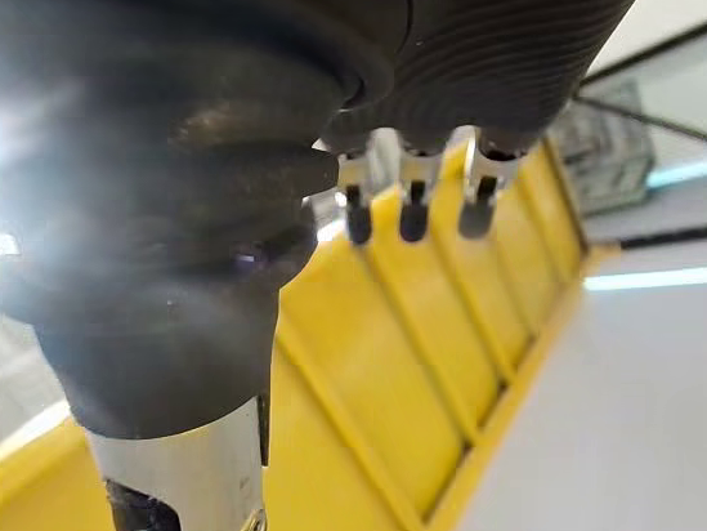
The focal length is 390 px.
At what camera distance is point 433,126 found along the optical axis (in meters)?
0.101

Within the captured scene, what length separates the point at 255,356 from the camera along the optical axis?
0.072 m

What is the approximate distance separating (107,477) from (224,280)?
52 mm

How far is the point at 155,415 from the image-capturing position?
7.0 cm

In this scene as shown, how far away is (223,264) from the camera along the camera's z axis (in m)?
0.062

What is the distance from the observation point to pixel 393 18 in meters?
0.063

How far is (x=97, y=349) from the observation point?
6.3 cm

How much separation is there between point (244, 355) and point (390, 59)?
2.28 inches

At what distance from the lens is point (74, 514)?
0.514 feet

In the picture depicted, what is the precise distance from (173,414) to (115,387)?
1.1cm

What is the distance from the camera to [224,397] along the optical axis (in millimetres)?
72

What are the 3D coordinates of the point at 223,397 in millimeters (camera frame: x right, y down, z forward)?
(-24, 24, 72)

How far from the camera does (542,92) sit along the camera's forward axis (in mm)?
87

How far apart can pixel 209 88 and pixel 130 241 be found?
24 millimetres

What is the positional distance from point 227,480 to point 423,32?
9.6cm

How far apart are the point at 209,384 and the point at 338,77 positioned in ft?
0.189

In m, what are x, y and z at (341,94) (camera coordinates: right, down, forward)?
(-0.002, -0.030, 0.070)

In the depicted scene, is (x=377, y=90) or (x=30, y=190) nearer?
(x=30, y=190)

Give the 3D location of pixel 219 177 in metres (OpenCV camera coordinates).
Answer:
(-0.018, -0.012, 0.054)

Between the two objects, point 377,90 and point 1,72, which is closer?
point 1,72
